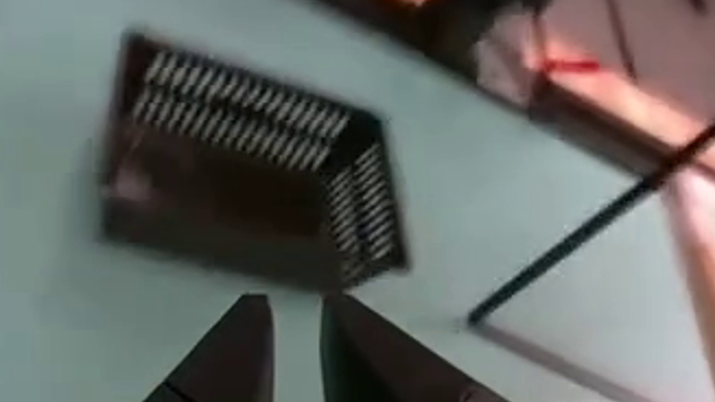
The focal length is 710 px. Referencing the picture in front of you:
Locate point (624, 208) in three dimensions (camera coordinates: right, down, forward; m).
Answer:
(0.120, 0.004, 0.346)

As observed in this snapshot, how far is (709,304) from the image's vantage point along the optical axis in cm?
26.6

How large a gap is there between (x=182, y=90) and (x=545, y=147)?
332mm

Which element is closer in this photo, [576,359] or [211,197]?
[211,197]

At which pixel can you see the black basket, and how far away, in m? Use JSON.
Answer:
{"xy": [239, 175], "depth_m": 0.399}

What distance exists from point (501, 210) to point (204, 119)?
228 mm

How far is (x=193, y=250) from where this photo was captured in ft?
1.108

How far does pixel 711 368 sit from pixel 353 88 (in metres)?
0.318

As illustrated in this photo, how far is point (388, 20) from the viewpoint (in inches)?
22.87

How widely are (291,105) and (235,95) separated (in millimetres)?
33

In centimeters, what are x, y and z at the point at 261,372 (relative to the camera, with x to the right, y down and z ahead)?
(-1.1, 1.9, 7.7)

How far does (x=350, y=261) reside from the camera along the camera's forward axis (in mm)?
356

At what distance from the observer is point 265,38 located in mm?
499

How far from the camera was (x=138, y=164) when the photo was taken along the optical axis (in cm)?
36.4

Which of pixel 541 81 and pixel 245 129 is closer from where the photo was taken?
pixel 245 129

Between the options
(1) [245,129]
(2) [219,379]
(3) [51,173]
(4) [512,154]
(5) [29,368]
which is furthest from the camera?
(4) [512,154]

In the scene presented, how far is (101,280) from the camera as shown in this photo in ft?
1.022

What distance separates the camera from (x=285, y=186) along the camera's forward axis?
411mm
